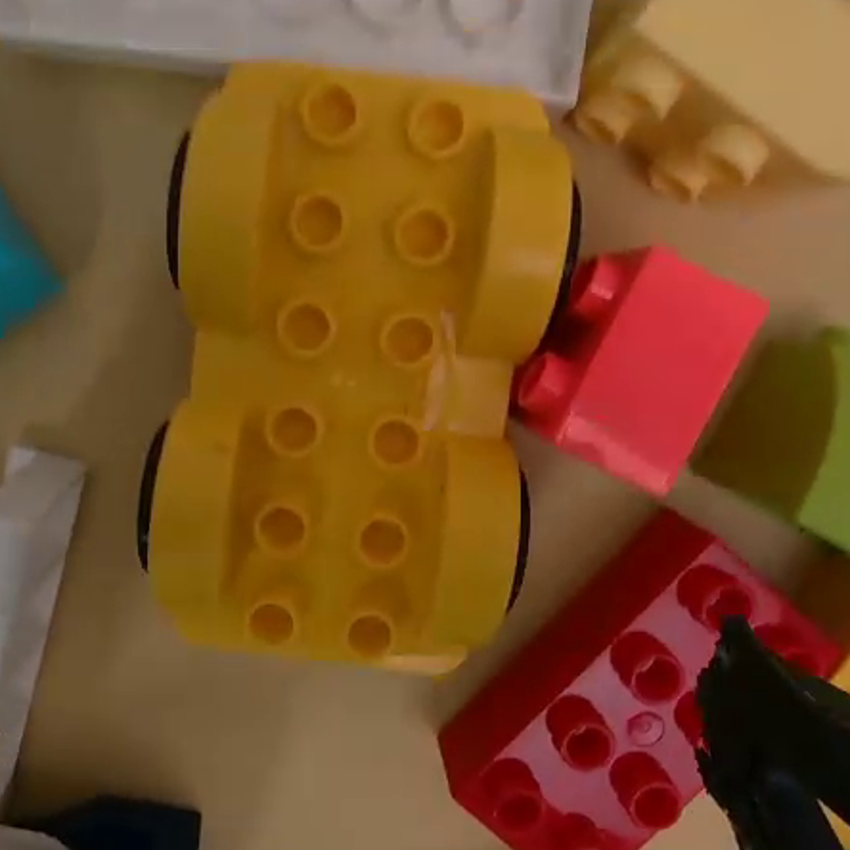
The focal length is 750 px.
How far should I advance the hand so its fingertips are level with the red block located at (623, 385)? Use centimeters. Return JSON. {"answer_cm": 3.4}
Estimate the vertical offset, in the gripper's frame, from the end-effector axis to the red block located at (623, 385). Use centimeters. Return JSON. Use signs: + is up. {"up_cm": 2.5}
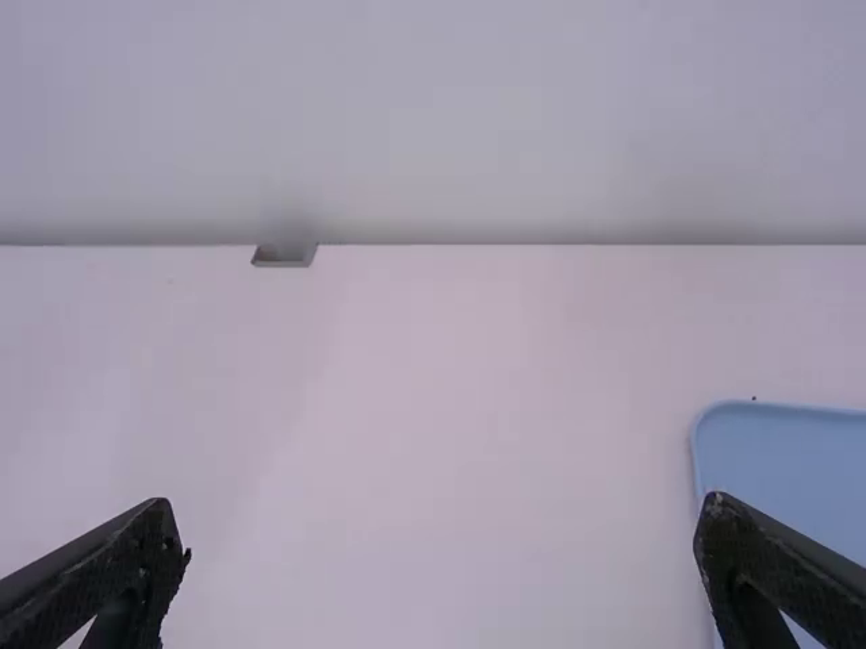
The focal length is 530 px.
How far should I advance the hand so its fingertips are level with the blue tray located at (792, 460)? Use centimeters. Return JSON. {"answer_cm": 20.4}
